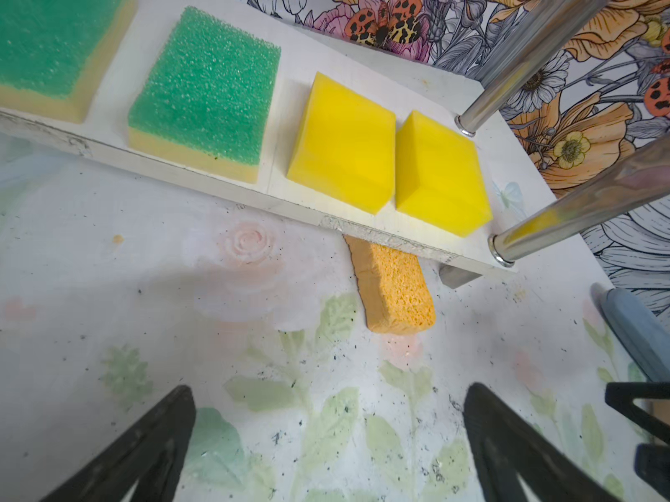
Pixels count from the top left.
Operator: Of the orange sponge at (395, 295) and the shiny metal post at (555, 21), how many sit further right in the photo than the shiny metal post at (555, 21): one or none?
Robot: None.
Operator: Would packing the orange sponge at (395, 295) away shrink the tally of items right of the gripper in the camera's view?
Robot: Yes.
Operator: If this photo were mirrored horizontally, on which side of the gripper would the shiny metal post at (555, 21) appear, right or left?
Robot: Left.
